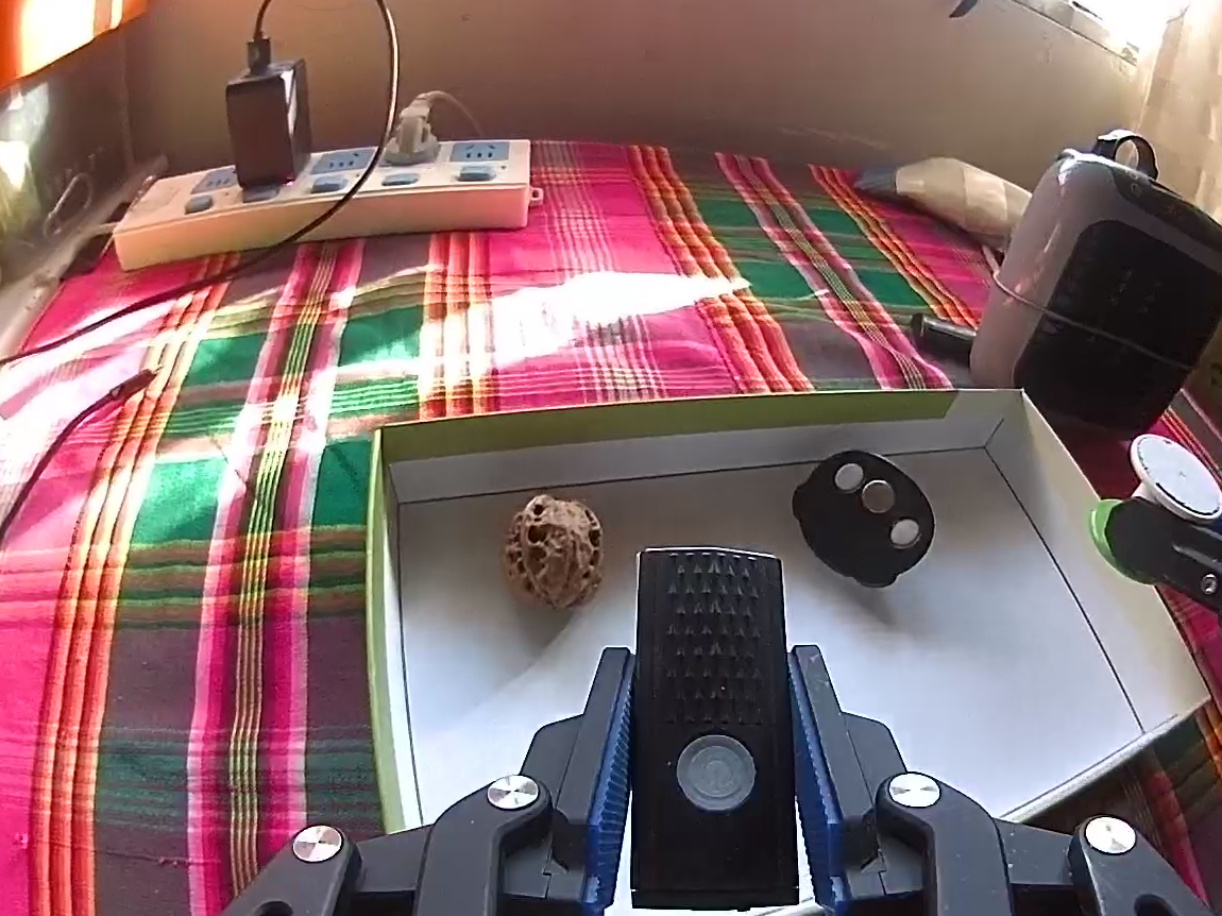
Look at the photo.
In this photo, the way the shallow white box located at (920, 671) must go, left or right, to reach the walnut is left.
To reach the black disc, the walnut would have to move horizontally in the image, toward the right.
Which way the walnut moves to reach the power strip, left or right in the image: left.
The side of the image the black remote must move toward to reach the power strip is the left.
